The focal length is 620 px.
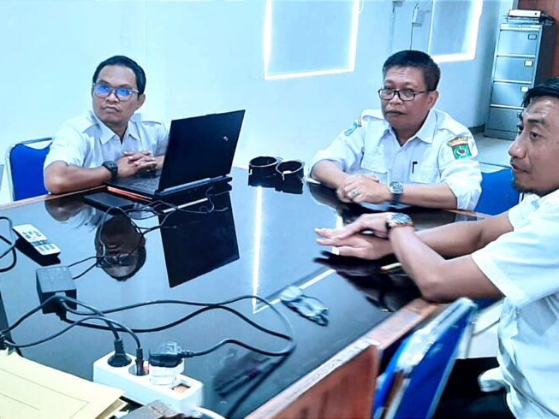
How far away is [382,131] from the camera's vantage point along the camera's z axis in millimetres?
2318

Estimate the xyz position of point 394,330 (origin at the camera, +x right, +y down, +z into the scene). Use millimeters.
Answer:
(196, 209, 1092)

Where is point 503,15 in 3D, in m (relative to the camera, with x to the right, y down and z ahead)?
(2.37, -2.06, 6.86)

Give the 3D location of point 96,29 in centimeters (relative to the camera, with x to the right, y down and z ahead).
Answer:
(-92, -91, 305)

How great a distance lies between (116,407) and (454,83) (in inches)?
243

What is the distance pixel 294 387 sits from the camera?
0.84 meters

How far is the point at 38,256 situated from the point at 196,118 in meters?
0.63

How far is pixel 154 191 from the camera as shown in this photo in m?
1.81

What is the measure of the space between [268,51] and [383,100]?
6.99 ft

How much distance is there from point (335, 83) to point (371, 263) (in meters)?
3.64

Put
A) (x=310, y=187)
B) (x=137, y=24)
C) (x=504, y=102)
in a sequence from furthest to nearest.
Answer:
1. (x=504, y=102)
2. (x=137, y=24)
3. (x=310, y=187)

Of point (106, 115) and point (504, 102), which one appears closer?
point (106, 115)

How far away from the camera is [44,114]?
2.95 metres

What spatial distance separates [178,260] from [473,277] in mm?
619

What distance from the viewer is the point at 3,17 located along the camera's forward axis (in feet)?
8.68

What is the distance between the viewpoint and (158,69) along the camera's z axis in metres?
3.40

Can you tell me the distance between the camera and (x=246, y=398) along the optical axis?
847 mm

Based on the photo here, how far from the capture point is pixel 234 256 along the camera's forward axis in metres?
1.42

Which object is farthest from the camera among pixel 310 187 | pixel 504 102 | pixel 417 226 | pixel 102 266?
pixel 504 102

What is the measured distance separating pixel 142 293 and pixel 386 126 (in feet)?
4.54

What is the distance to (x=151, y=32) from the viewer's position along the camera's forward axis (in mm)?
3306

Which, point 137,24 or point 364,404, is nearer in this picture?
point 364,404

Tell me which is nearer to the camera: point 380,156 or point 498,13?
point 380,156
